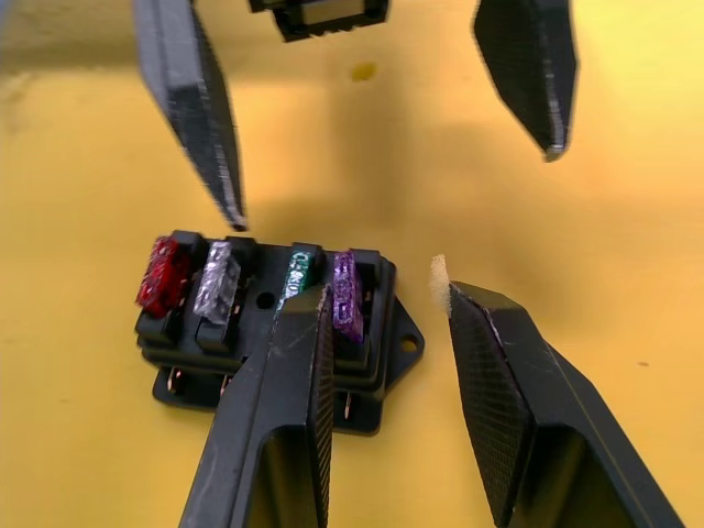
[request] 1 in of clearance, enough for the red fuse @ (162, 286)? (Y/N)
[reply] Y.
